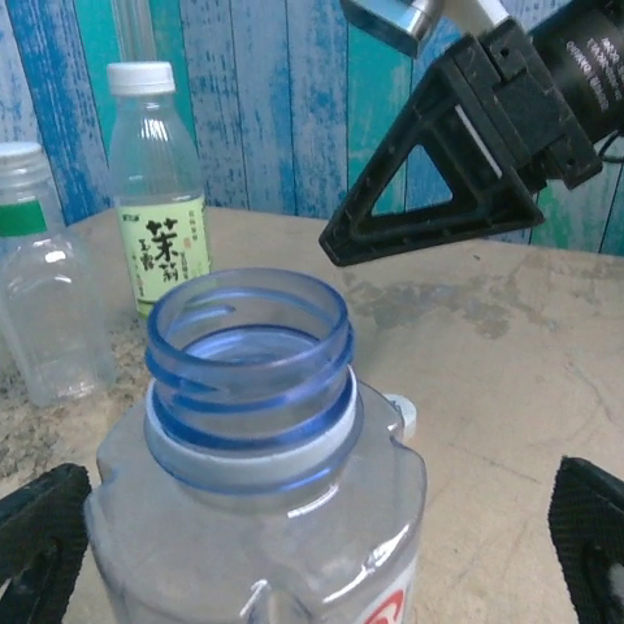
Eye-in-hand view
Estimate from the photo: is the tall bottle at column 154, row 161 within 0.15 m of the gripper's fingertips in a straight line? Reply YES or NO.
NO
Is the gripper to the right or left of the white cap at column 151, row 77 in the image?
Right
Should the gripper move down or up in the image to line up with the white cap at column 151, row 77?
Up
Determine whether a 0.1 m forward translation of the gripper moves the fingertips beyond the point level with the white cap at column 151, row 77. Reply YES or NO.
NO
